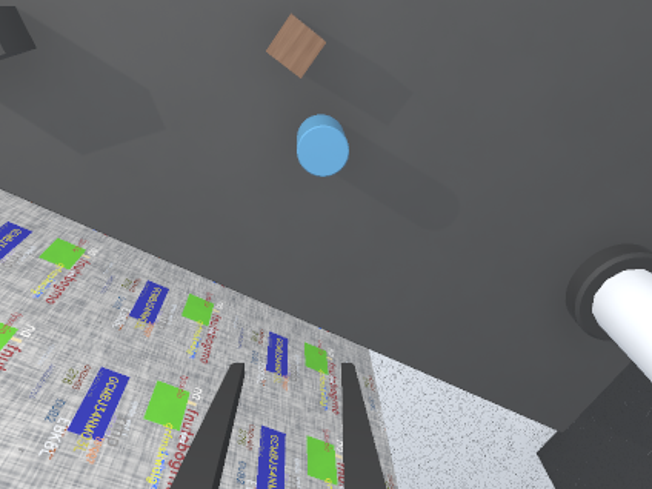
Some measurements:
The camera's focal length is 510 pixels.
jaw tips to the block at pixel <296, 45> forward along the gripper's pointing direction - 25.0 cm
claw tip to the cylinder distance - 23.9 cm
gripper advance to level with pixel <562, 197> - 29.1 cm
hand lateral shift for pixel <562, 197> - right 19.8 cm
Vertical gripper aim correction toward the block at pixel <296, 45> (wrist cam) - up
